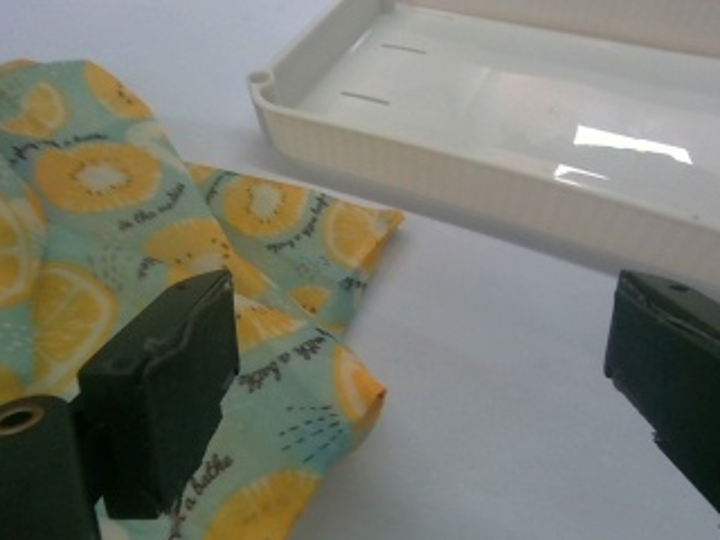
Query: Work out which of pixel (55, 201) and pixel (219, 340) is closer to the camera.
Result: pixel (219, 340)
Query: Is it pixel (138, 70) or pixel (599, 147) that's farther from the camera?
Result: pixel (138, 70)
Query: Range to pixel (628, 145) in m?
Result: 0.278
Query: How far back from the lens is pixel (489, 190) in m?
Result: 0.235
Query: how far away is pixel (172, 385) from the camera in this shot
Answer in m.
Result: 0.071
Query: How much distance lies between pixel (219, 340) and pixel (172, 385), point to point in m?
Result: 0.018
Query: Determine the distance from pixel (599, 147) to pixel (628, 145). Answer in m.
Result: 0.017
